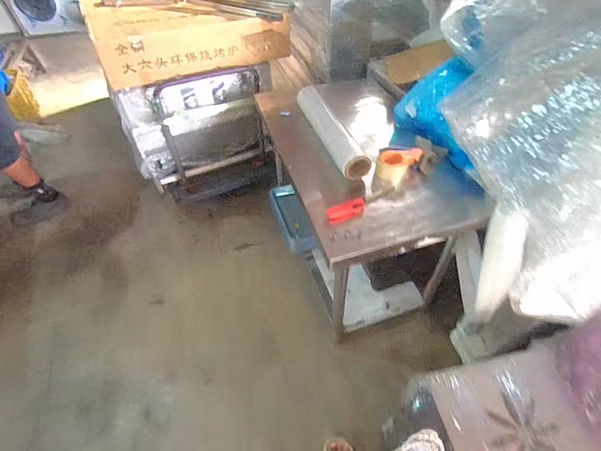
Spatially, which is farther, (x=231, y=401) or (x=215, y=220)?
(x=215, y=220)

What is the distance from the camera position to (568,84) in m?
0.70

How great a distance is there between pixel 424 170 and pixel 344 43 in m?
0.85

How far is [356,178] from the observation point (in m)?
1.12

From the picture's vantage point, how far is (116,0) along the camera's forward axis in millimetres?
1738

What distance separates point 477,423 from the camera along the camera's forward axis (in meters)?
0.88

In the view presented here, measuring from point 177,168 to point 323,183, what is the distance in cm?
107.4

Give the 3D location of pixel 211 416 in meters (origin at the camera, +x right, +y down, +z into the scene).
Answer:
(-0.347, 0.757, 1.371)

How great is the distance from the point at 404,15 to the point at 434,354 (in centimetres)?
162.4

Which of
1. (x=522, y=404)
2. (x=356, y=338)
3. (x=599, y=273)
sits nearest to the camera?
(x=599, y=273)

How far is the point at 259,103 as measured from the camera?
59.50 inches

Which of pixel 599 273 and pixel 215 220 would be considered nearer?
pixel 599 273

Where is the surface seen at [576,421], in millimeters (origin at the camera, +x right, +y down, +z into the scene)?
(750, 531, 858)

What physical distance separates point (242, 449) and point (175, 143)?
142.0cm

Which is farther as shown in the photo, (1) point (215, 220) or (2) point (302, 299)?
(1) point (215, 220)

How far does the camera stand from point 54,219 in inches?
79.72

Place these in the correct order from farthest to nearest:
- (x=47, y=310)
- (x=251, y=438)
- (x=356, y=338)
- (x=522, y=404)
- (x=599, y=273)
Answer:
(x=47, y=310) → (x=356, y=338) → (x=251, y=438) → (x=522, y=404) → (x=599, y=273)

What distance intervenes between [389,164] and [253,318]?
0.94 m

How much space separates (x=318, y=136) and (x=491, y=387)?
102.2 cm

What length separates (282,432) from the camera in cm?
131.5

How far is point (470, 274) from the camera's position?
4.120 feet

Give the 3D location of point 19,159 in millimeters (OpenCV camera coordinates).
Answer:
(-1498, -358, 1937)

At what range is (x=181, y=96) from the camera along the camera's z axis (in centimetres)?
168.4
